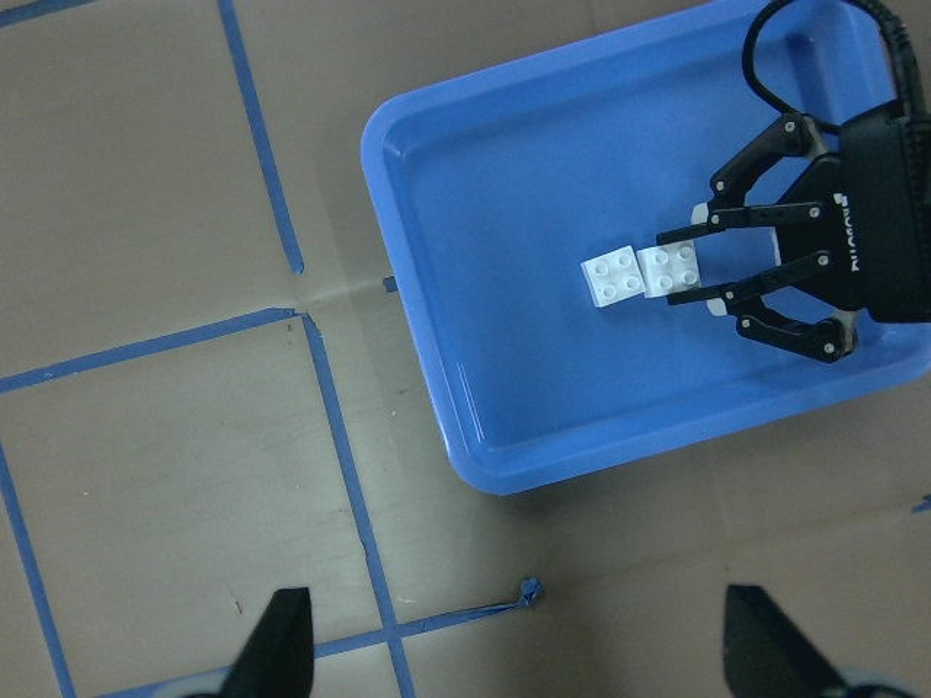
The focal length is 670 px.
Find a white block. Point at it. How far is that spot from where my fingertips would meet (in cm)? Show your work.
Where the fingertips would meet: at (521, 593), depth: about 16.0 cm
White block: at (613, 275), depth: about 44.2 cm
Forward = object depth - fingertip depth = 44.2 - 16.0 = 28.2 cm
Right of the fingertips: about 8.2 cm
Down from the fingertips: about -10.7 cm
Total distance = sqrt(forward^2 + right^2 + down^2) = sqrt(28.2^2 + 8.2^2 + (-10.7)^2) = 31.3 cm
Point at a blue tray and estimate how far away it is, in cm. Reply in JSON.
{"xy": [515, 170], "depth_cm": 45.8}
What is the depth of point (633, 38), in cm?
42.1
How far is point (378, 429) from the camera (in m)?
0.472
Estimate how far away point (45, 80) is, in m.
0.460
